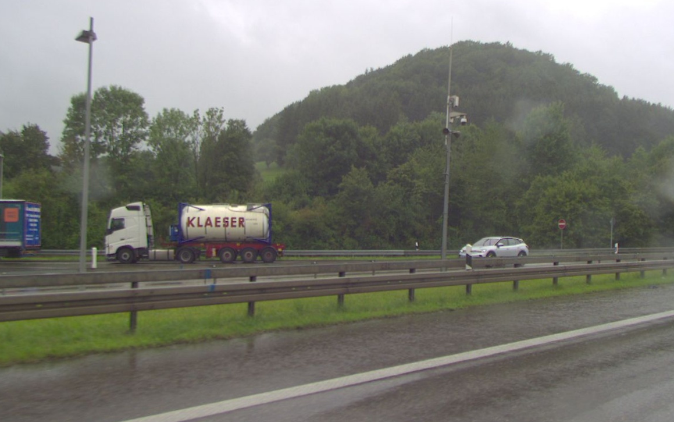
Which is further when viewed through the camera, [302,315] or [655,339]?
[302,315]

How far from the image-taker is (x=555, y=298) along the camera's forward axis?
14.1 m

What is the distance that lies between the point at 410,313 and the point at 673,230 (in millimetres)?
55760

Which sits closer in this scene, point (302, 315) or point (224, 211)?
point (302, 315)

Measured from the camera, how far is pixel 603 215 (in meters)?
53.8

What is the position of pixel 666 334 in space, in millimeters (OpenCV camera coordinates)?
(4956, 1790, 8681)

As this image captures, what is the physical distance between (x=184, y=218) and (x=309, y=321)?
29799mm

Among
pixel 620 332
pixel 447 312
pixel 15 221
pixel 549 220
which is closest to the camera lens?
pixel 620 332

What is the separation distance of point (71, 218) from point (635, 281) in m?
64.7

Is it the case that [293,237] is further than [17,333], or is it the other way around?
[293,237]

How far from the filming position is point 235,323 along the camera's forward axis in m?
8.70

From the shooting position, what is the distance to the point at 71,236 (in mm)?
66176

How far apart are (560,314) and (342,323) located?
4.26 m

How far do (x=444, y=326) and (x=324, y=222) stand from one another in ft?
216

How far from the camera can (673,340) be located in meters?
8.22

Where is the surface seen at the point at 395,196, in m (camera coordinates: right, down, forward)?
(8.04, -1.89, 80.05)

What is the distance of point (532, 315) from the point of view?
10.7 meters

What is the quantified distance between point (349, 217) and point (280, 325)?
225ft

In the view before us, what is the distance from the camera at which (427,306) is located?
1140 cm

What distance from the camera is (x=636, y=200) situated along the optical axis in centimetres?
5601

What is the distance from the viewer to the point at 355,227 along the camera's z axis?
78.1m

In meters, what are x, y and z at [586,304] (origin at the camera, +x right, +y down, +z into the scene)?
(5.29, 1.92, 12.24)

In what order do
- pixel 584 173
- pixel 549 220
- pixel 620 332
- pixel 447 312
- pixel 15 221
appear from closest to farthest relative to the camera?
1. pixel 620 332
2. pixel 447 312
3. pixel 15 221
4. pixel 549 220
5. pixel 584 173
